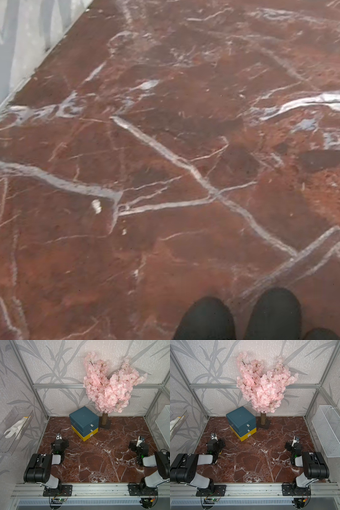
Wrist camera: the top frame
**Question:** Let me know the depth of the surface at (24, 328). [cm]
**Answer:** 19.6

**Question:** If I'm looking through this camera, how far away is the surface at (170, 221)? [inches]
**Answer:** 8.4

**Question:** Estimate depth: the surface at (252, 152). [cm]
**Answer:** 22.8

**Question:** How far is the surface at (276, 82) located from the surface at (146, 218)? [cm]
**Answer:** 11.7

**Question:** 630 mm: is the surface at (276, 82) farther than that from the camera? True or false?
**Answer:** False

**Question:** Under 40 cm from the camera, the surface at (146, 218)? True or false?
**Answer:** True

